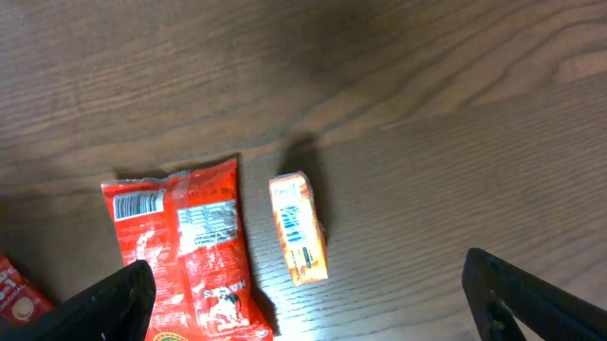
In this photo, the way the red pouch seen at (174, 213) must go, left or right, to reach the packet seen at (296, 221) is right.
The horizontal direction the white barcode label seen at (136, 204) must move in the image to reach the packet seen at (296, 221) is right.
